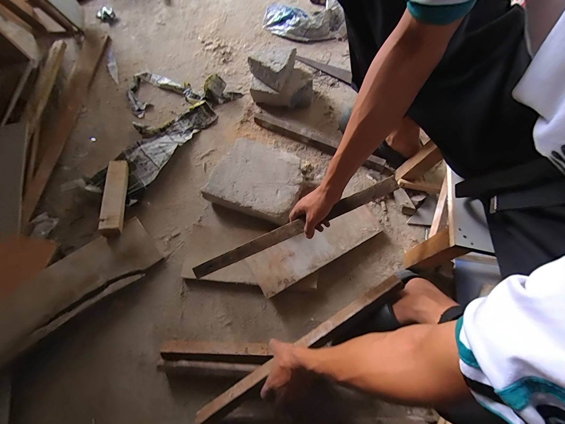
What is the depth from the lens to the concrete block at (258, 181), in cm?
71.2
